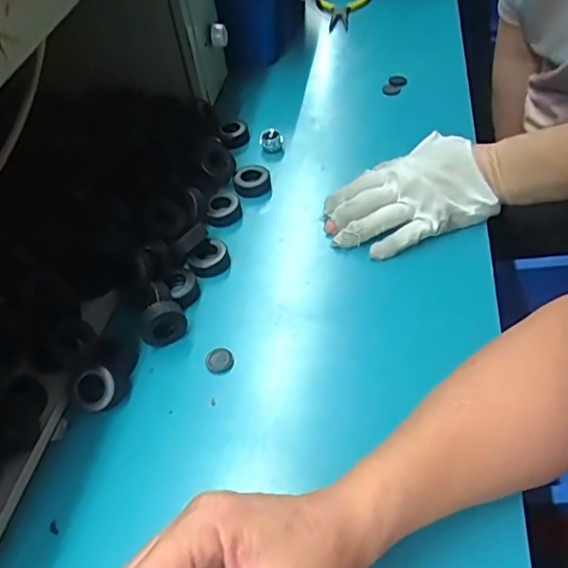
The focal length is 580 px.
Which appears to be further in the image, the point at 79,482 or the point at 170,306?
the point at 170,306

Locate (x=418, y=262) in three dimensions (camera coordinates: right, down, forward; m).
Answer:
(0.120, -0.019, 0.520)

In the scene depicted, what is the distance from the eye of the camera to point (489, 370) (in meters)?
0.348

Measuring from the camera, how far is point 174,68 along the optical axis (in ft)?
2.284

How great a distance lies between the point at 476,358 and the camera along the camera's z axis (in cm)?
36.1

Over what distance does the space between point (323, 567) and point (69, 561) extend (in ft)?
0.673

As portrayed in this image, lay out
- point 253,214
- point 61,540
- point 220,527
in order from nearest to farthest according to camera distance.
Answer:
point 220,527 → point 61,540 → point 253,214

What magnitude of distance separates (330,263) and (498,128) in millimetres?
975

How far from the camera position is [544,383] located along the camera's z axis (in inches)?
13.39

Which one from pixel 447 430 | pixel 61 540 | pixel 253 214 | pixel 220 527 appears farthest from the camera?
pixel 253 214

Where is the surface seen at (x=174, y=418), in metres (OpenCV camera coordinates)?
(-0.083, 0.102, 0.442)

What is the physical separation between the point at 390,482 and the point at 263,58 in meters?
0.749

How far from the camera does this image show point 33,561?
37.7 centimetres

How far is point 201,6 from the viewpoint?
764 millimetres

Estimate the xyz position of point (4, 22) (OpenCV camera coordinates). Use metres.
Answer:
(-0.179, -0.167, 0.373)

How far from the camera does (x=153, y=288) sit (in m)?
0.491

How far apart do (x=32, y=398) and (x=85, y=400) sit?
3.9 cm

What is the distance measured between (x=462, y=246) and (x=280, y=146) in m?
0.269

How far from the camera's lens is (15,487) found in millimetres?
402

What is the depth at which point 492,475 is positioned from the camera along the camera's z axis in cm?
32.9

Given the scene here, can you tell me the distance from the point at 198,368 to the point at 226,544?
219 mm

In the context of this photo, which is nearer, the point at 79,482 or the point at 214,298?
the point at 79,482

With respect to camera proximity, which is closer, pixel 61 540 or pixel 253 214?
pixel 61 540
